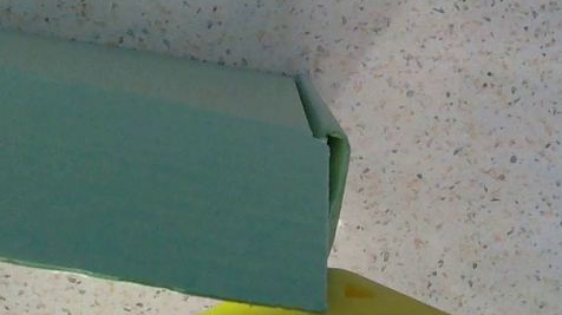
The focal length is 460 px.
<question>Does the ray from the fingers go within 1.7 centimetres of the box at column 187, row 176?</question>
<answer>no</answer>
